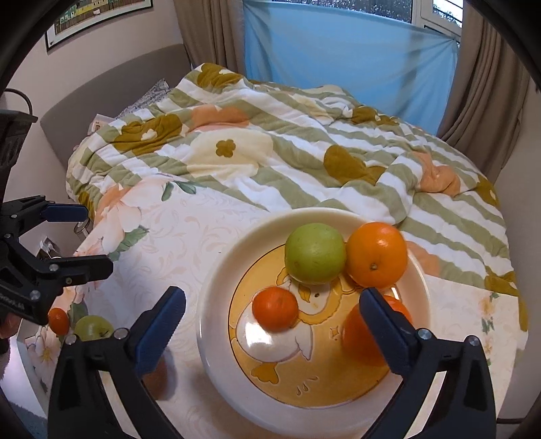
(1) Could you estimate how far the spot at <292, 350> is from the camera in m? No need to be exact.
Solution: 0.15 m
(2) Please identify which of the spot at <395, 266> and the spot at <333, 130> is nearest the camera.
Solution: The spot at <395, 266>
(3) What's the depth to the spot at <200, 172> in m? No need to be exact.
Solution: 0.59 m
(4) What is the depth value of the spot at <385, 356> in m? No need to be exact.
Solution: 0.07 m
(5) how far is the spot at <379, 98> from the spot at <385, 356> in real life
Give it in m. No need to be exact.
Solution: 1.37 m
